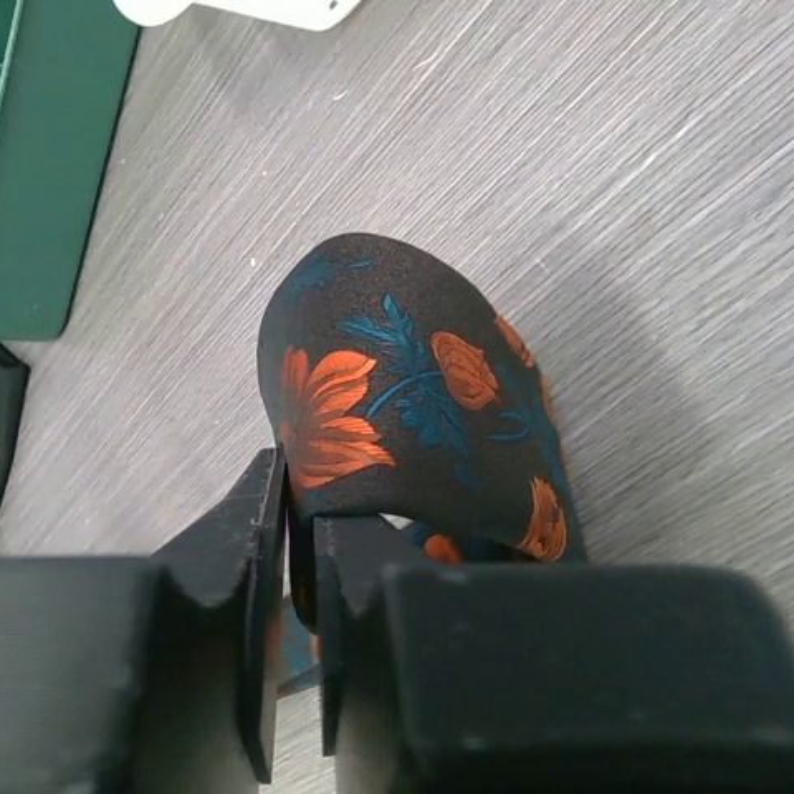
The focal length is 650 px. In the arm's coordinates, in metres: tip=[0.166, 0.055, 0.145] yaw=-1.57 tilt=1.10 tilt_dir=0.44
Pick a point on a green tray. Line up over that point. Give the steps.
Green tray: pixel (9, 78)
Spot straight below the gripper: (528, 461)
Gap right in the picture ≈ -0.270 m
Gap up in the picture ≈ 0.216 m
Picture right, in the arm's axes = (cos(yaw), sin(yaw)) = (cos(-1.57), sin(-1.57)) = (0.001, -1.000)
Picture up, in the arm's axes = (-sin(yaw), cos(yaw)) = (1.000, 0.001)
Move = gap right · picture right + gap up · picture up = -0.270 · (0.001, -1.000) + 0.216 · (1.000, 0.001) = (0.216, 0.270) m
New position = tip + move = (0.166, 0.055) + (0.216, 0.270) = (0.382, 0.325) m
Length of the move = √(0.216² + 0.270²) = 0.346 m
Lined up already (within 0.02 m)? 0.346 ≥ 0.02, so no
